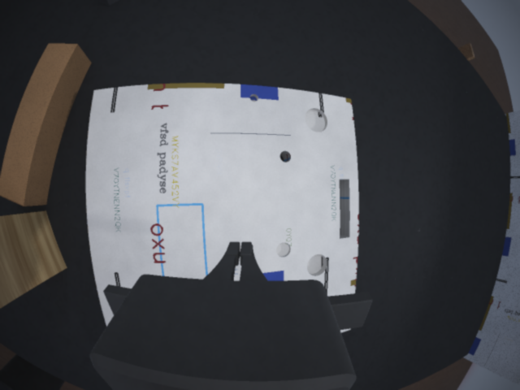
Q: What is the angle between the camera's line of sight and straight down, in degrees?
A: 14
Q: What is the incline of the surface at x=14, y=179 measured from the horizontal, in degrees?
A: 0
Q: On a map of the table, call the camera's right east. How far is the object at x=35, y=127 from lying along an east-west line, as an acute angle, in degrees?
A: 76
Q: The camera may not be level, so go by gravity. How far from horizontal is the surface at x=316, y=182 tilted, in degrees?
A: 0
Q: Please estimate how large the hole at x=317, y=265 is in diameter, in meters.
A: 0.02
